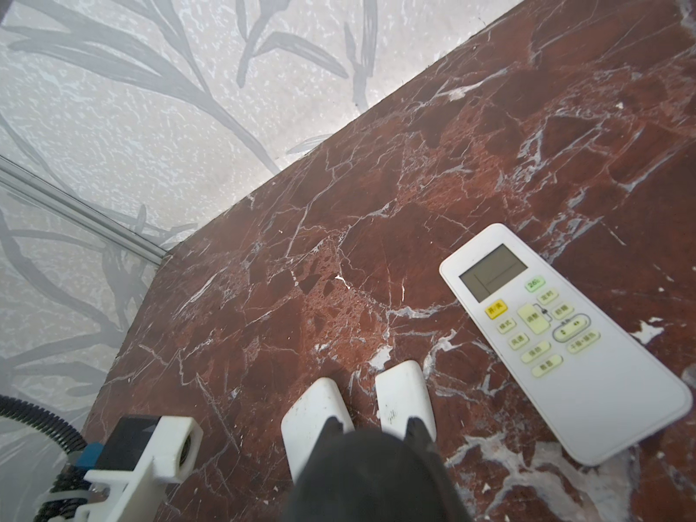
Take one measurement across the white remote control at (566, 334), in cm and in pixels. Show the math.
Actual span: about 5.4 cm
Opposite edges: (512, 375), (600, 309)
Span in pixels = sqrt((600 - 512)^2 + (375 - 309)^2) = 110 px
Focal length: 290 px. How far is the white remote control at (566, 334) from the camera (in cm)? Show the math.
Depth = focal length * actual span / span in pixels = 290 * 5.4 / 110 = 14.2 cm
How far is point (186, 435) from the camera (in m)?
0.19
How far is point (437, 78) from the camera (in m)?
0.39
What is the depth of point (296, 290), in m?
0.33
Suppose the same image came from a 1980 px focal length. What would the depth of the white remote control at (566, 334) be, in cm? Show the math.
Depth = focal length * actual span / span in pixels = 1980 * 5.4 / 110 = 97.2 cm
